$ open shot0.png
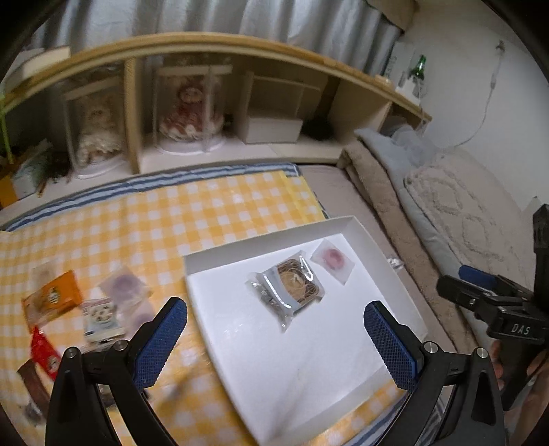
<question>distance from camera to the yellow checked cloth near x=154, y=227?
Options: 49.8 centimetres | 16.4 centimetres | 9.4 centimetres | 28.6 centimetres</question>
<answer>28.6 centimetres</answer>
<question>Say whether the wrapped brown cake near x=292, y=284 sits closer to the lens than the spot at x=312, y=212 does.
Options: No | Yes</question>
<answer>Yes</answer>
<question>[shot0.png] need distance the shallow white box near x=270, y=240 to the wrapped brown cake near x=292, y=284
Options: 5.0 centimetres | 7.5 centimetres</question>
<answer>7.5 centimetres</answer>
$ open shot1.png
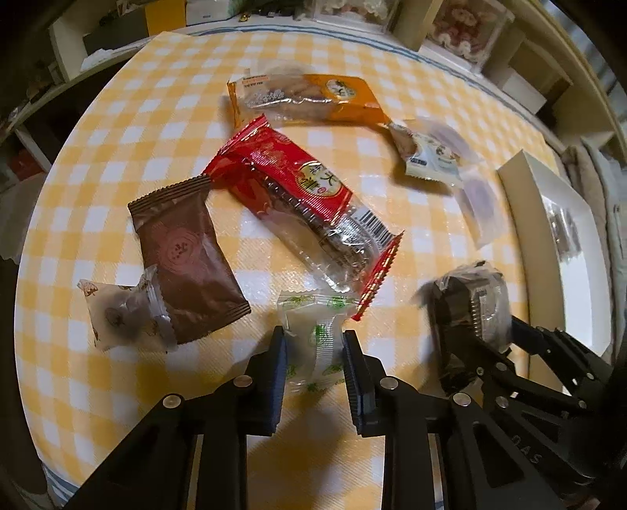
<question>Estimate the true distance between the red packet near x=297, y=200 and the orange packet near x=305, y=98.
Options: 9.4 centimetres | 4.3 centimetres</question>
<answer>9.4 centimetres</answer>
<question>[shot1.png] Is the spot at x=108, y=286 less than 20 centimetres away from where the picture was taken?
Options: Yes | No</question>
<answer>Yes</answer>
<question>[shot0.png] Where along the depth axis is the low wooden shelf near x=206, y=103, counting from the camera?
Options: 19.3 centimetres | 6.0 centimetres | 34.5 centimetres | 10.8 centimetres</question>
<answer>34.5 centimetres</answer>
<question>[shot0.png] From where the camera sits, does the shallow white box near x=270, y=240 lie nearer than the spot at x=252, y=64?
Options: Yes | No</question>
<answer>Yes</answer>
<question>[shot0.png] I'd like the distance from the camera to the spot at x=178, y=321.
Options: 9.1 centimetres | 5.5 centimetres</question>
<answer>9.1 centimetres</answer>
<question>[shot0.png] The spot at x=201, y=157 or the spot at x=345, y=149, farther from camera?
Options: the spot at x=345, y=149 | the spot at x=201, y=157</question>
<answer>the spot at x=345, y=149</answer>
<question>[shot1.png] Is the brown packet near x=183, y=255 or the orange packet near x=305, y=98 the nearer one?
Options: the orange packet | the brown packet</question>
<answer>the brown packet</answer>
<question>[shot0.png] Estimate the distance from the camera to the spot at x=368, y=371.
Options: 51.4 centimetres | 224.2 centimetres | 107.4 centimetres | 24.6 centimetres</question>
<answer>24.6 centimetres</answer>
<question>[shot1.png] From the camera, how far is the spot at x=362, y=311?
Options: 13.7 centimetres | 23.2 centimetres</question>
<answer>13.7 centimetres</answer>
